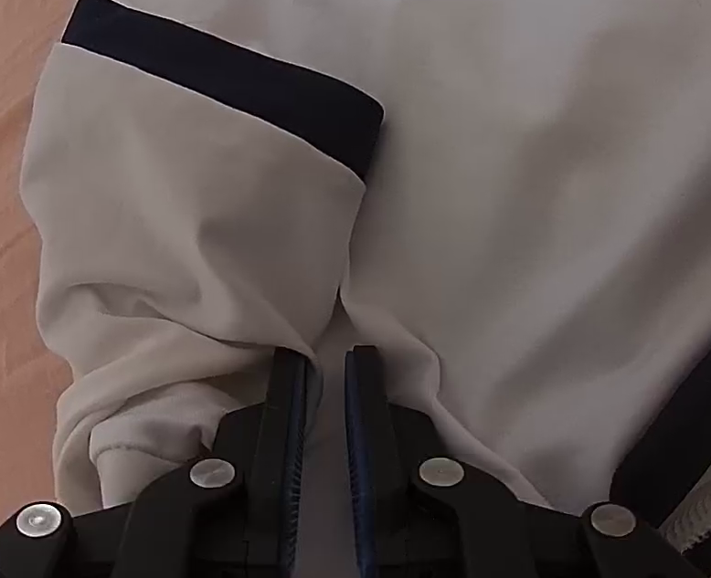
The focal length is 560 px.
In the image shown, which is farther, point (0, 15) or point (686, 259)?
point (0, 15)

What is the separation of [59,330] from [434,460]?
0.097 meters

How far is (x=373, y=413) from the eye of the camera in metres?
0.097

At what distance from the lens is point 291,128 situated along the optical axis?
12.8 cm

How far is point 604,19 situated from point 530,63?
0.023 m

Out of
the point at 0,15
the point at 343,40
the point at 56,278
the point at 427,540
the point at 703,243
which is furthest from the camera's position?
the point at 0,15

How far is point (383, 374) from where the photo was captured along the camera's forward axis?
108 millimetres

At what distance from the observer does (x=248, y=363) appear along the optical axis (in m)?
0.112

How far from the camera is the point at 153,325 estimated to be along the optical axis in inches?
4.55

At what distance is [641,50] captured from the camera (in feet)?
0.379

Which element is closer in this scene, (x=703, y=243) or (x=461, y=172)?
(x=703, y=243)

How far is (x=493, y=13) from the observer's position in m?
0.140

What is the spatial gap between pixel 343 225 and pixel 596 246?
5.6cm

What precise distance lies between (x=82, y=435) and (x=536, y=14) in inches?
5.98

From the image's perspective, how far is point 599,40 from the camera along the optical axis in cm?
12.0

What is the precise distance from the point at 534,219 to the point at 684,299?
37 mm

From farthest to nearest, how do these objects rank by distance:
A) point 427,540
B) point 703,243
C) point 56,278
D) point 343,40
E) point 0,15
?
1. point 0,15
2. point 343,40
3. point 56,278
4. point 703,243
5. point 427,540

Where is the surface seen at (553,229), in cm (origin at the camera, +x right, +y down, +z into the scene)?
(4.2, -1.2, 11.6)

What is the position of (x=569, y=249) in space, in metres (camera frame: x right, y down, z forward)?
(0.045, -0.007, 0.113)

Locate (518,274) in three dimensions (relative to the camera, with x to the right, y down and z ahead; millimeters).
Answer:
(34, -3, 117)

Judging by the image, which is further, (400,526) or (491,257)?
(491,257)

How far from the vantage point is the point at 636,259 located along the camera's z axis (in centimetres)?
10.5

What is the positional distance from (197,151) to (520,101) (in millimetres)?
75
